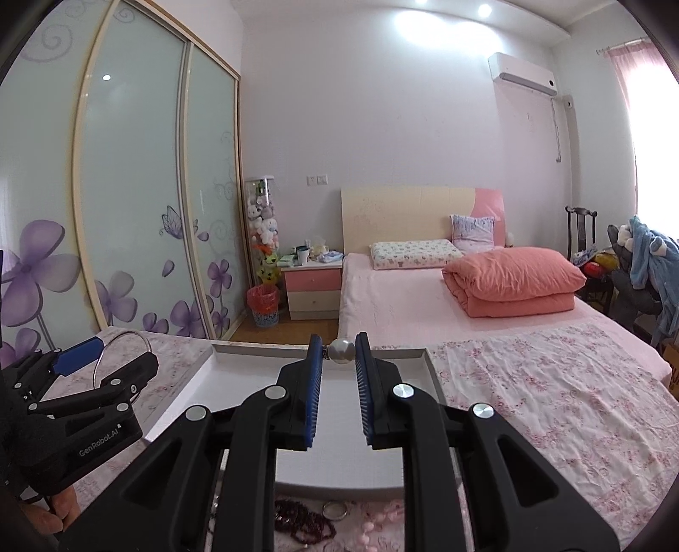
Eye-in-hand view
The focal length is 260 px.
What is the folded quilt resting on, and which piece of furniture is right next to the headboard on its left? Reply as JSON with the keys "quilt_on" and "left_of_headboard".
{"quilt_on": "bed", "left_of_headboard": "nightstand"}
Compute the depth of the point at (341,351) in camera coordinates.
about 0.12 meters
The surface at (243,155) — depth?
about 2.09 meters
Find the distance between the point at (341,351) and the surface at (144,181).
about 1.43 meters
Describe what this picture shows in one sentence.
A black robotic gripper holds a small shiny round object above a white tray on a floral cloth, with a bedroom in the background.
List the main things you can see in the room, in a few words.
Bed, pillows, quilt, nightstand, wardrobe, bin, air conditioner, chair, tray, gripper
